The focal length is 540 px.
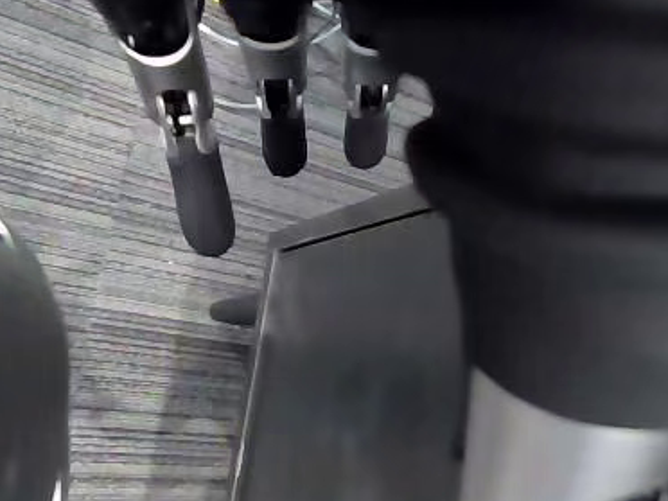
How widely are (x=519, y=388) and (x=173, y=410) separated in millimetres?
546

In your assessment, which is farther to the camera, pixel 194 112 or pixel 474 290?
pixel 194 112

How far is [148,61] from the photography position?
122 millimetres

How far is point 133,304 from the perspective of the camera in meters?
0.56

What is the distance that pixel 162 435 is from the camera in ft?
1.83

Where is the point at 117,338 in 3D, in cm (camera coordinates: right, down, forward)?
(-21.5, 8.8, 54.5)

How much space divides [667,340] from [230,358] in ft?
1.87

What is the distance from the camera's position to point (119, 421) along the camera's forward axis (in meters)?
0.54

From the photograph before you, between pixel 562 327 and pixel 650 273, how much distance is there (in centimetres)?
1.2

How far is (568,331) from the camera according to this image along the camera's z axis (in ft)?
0.21

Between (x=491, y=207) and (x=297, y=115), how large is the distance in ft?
0.40

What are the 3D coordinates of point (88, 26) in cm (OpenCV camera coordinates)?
(-25.6, -23.4, 56.6)

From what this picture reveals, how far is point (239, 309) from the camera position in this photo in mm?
599

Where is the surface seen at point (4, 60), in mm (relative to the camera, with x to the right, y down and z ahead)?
(-318, -184, 527)

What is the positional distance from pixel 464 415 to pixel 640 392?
0.15 m

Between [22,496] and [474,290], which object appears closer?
[474,290]

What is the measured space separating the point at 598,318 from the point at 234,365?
0.57 m

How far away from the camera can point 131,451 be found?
54.3 cm

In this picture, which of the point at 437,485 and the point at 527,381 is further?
the point at 437,485

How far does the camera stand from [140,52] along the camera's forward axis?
11.9 centimetres

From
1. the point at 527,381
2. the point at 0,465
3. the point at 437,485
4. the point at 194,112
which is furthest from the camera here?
the point at 437,485

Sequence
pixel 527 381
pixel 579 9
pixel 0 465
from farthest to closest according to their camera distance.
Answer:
pixel 0 465 > pixel 527 381 > pixel 579 9

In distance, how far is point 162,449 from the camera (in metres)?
0.56
